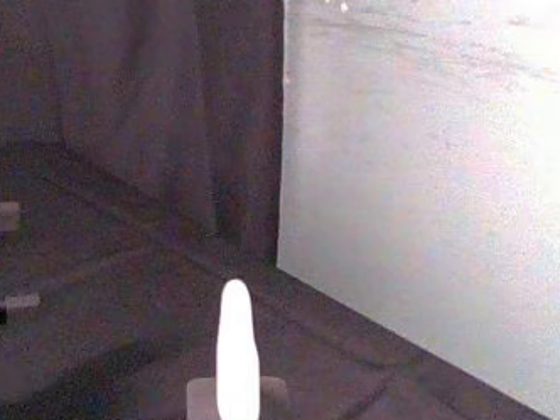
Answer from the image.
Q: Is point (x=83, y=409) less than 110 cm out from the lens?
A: Yes.
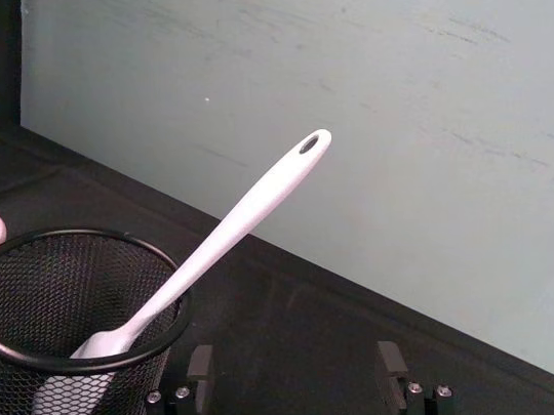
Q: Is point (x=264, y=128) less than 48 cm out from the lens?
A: No.
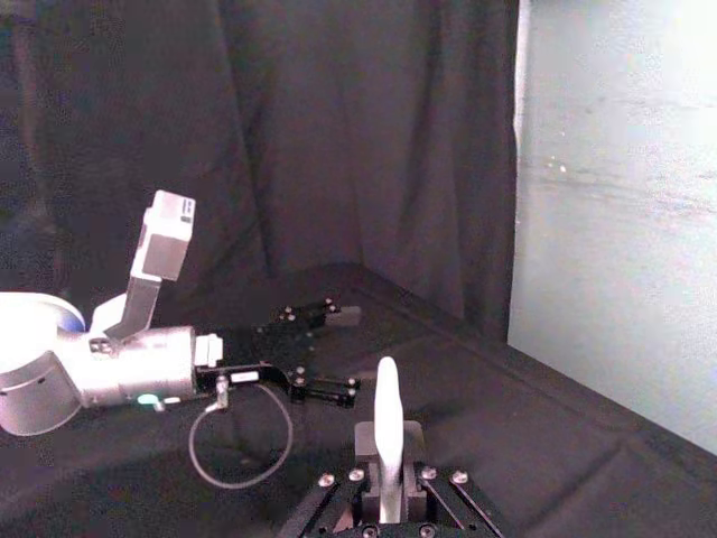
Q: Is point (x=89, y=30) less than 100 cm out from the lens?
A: Yes.
